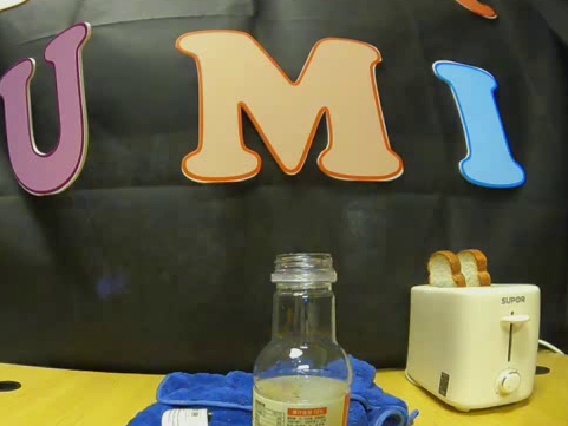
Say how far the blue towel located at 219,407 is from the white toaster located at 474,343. About 29.4 centimetres apart.
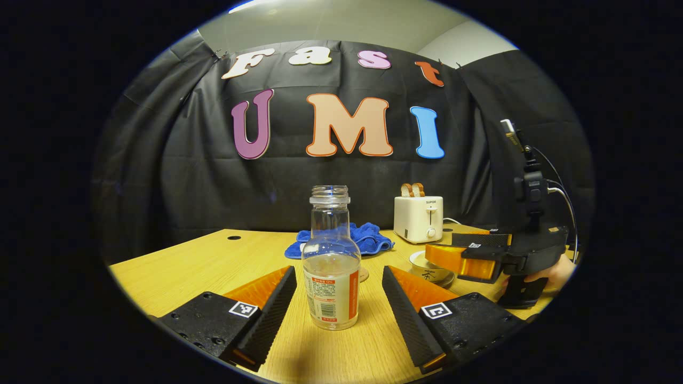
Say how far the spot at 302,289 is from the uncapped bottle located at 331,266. About 16.7 centimetres apart.
